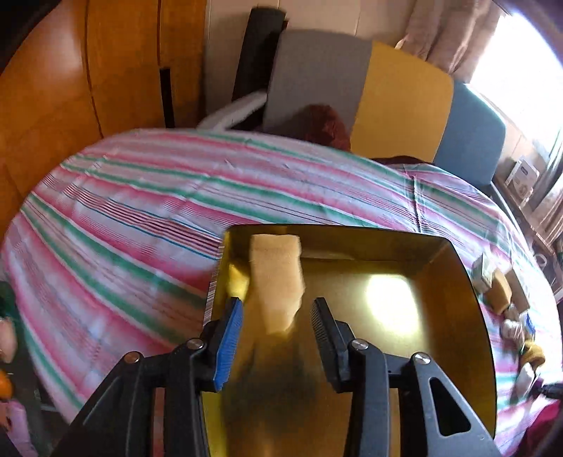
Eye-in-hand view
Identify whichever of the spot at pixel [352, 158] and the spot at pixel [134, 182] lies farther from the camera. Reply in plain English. Measured from the camera, the farther of the spot at pixel [352, 158] and the spot at pixel [134, 182] is the spot at pixel [352, 158].
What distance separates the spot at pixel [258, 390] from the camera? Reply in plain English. Along the camera's viewing axis, the spot at pixel [258, 390] is 6 inches out.
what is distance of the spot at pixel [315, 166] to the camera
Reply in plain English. In camera coordinates, the spot at pixel [315, 166] has a depth of 14 inches.
